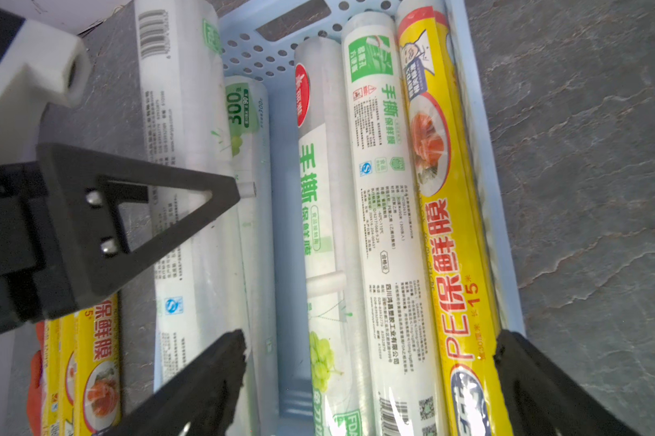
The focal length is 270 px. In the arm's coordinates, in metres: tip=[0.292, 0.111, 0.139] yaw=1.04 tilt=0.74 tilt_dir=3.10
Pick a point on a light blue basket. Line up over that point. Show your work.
Light blue basket: at (256, 57)
Spot straight below the gripper: (422, 304)
Offset right in the picture ~ -0.148 m
Offset up in the picture ~ 0.196 m
Picture right, in the arm's axes = (cos(yaw), sin(yaw)) = (cos(1.04), sin(1.04)) = (0.506, 0.862)
Picture up, in the arm's axes = (-sin(yaw), cos(yaw)) = (-0.862, 0.506)
Move = offset right * picture right + offset up * picture up = -0.148 * (0.506, 0.862) + 0.196 * (-0.862, 0.506) = (-0.244, -0.028) m
Target = tip + move = (0.292, 0.111) + (-0.244, -0.028) = (0.048, 0.083) m
Length of the move = sqrt((-0.244)**2 + (-0.028)**2) = 0.246 m
Already lined up (within 0.02 m)? 0.246 >= 0.02, so no
